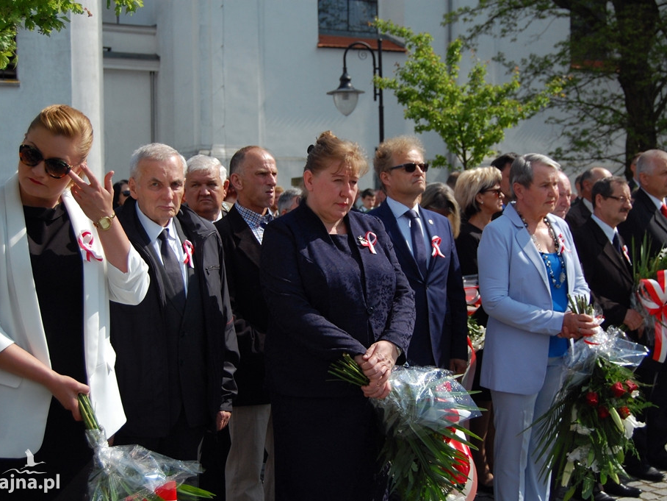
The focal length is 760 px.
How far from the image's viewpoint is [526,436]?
4807mm

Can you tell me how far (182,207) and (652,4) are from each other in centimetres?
1786

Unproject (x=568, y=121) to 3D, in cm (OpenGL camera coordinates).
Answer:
(721, 396, -2317)

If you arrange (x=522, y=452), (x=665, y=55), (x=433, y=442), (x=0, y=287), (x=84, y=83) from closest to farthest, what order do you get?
(x=0, y=287) < (x=433, y=442) < (x=522, y=452) < (x=84, y=83) < (x=665, y=55)

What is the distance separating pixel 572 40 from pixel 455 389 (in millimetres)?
17736

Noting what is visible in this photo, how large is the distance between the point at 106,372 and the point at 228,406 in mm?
995

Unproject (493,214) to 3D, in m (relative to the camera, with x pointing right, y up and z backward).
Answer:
(1.28, 0.29, -6.07)

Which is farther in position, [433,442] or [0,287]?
[433,442]

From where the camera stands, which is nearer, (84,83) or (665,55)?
(84,83)

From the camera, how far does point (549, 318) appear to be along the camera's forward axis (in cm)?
467

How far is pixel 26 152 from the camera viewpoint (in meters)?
3.02

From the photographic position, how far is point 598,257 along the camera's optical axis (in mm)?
5766

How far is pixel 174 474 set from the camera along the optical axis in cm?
305

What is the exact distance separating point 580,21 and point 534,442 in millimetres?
20250

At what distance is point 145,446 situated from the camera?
3695 mm

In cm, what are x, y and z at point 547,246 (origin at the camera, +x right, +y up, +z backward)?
(141, 2, -499)

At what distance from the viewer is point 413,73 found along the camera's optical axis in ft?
57.4

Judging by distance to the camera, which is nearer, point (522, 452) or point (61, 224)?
point (61, 224)

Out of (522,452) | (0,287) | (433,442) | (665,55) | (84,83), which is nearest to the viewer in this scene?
(0,287)

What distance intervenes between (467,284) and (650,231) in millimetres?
1899

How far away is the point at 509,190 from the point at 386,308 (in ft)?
10.0

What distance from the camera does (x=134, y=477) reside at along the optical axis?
9.54 feet

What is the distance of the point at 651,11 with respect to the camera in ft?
61.0
